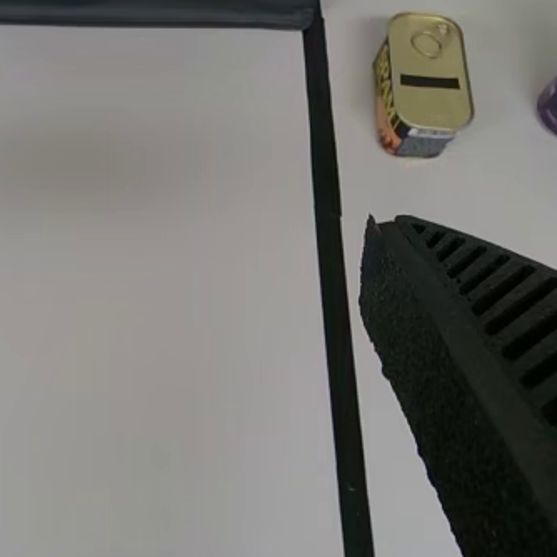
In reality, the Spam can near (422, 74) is 6.5 centimetres wide.
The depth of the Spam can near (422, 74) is 47.2 centimetres.
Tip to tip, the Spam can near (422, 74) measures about 11.0 centimetres.
